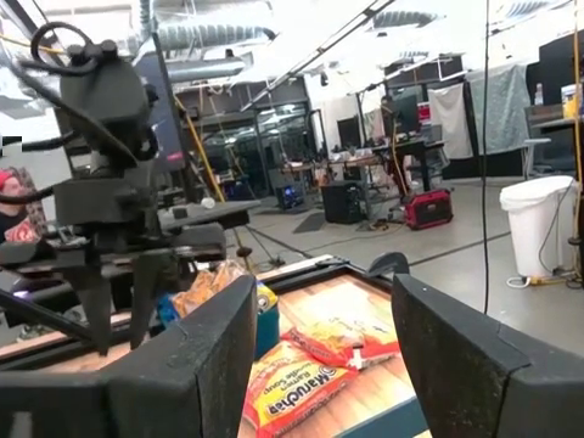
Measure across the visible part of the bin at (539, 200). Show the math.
Physical size ≈ 63.9 cm
Edge pixels: (538, 179), (538, 276)
Size in the image = 276 − 179 = 97 px
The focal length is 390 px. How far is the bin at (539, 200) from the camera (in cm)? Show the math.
Depth = focal length × physical size / size in the image = 390 × 63.9 / 97 = 256.9 cm
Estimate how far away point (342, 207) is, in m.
4.967
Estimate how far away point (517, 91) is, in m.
4.560
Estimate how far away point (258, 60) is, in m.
5.607
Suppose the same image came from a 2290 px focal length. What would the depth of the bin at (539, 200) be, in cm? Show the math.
Depth = focal length × physical size / size in the image = 2290 × 63.9 / 97 = 1508.6 cm
